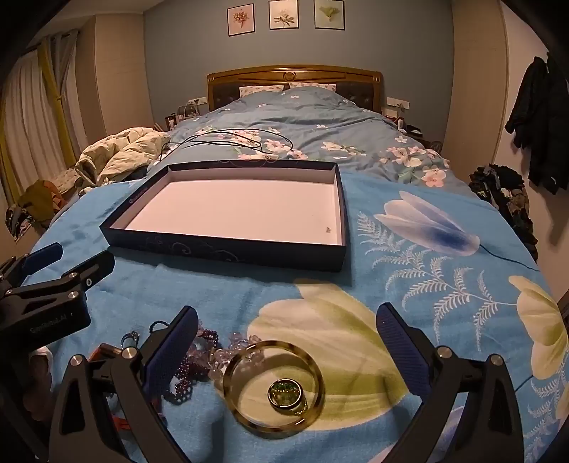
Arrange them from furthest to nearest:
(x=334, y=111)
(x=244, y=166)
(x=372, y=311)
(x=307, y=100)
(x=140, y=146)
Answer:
(x=307, y=100), (x=334, y=111), (x=140, y=146), (x=244, y=166), (x=372, y=311)

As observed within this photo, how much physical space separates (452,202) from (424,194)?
59mm

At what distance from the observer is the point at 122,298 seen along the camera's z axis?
0.557ft

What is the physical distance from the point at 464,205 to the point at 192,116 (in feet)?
8.84

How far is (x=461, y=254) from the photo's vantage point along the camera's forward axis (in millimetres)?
200

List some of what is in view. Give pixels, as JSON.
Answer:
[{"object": "small green-faced ring", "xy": [285, 392]}]

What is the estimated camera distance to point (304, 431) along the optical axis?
98mm

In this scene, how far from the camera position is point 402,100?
1672mm

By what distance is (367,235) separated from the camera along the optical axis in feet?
0.75

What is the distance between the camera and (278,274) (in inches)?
7.65

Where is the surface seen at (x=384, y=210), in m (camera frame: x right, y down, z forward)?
(0.131, -0.048, 0.266)

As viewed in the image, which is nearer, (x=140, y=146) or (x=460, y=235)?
(x=460, y=235)

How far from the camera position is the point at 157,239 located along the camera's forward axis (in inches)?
7.89

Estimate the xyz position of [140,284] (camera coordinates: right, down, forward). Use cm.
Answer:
(-14.7, 3.8, 18.4)

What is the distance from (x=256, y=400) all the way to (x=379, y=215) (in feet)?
0.79

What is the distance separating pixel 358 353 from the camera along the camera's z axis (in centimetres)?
13.6

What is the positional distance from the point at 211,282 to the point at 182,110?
8.986 feet

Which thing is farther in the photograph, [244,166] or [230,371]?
[244,166]
